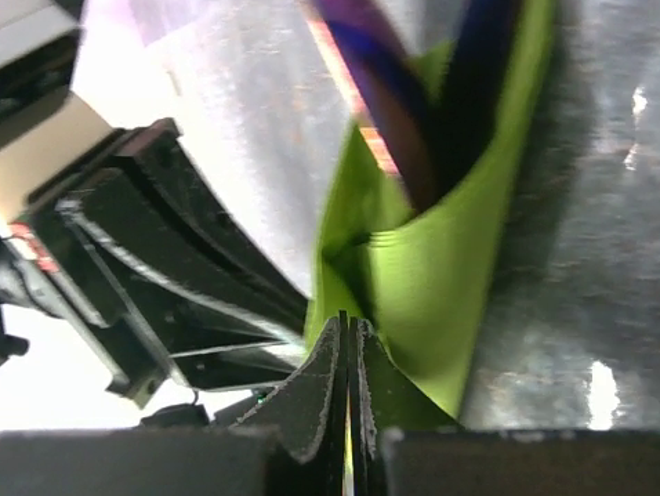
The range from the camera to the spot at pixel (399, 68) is 10 cm.
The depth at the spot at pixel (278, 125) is 24 cm.
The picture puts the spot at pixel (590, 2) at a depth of 8 cm.
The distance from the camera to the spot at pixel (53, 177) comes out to 19 cm.
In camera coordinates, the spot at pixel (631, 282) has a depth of 9 cm.
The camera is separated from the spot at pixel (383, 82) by 10 cm.
